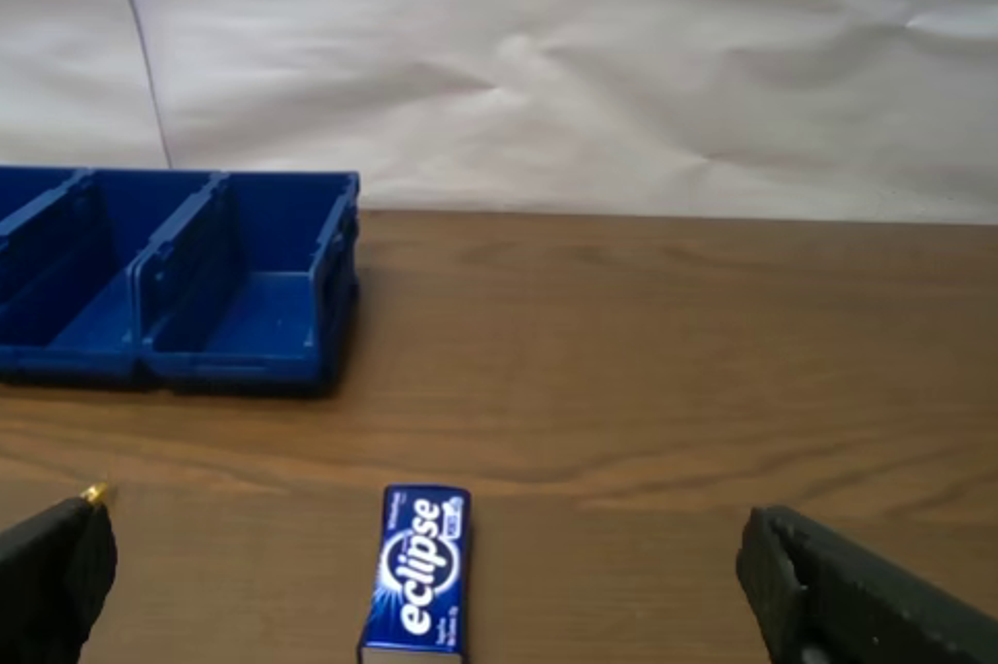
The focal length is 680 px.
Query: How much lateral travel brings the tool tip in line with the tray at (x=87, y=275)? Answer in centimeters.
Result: I'd say 24.8 centimeters to the left.
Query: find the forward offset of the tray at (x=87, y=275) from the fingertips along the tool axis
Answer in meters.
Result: Looks like 0.343 meters.
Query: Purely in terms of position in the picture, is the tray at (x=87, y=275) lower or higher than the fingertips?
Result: The tray at (x=87, y=275) is higher in the picture.
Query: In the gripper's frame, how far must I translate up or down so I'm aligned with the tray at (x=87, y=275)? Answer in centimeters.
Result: Move 13.4 centimeters down.
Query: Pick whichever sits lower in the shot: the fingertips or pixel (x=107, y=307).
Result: In the shot, the fingertips appear lower than pixel (x=107, y=307).
